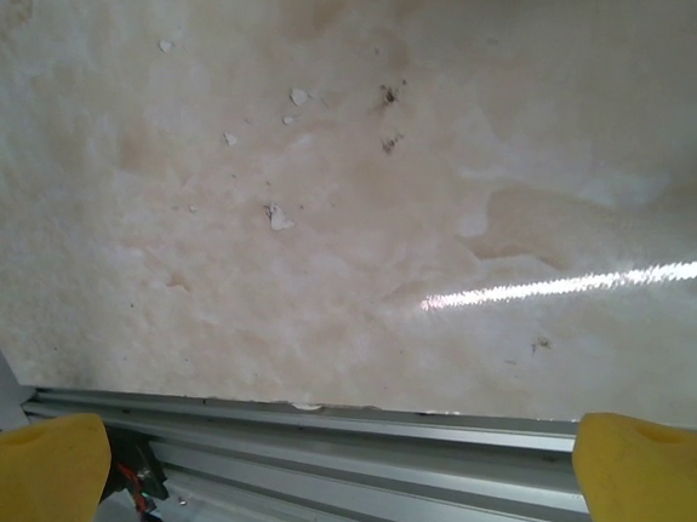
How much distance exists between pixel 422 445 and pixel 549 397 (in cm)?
7.7

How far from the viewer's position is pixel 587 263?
0.482 feet

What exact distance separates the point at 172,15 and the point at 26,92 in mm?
179

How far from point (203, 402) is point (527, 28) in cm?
31.6

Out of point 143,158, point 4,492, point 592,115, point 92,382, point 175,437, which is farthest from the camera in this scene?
point 92,382

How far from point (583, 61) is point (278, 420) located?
0.25 metres

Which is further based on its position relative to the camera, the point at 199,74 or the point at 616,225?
the point at 199,74

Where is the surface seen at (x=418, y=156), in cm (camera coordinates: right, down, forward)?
(2.4, -3.6, 16.6)

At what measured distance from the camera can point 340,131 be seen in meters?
0.18

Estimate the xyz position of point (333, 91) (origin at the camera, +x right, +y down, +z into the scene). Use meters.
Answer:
(-0.005, -0.063, 0.175)

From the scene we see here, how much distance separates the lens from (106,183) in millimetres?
300

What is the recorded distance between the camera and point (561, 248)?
15.0 centimetres

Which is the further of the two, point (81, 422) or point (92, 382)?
point (92, 382)

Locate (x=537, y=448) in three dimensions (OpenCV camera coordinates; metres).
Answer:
(0.075, 0.075, 0.190)

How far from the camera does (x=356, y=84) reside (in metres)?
0.17

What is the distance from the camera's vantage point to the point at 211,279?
0.27m

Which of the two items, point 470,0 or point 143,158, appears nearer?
point 470,0

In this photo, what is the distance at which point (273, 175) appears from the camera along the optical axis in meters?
0.21

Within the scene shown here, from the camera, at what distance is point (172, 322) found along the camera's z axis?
0.32 metres

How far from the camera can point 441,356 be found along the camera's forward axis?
0.639 feet

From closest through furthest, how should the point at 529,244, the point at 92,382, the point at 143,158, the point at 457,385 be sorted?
1. the point at 529,244
2. the point at 457,385
3. the point at 143,158
4. the point at 92,382

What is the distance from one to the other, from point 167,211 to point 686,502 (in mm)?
260
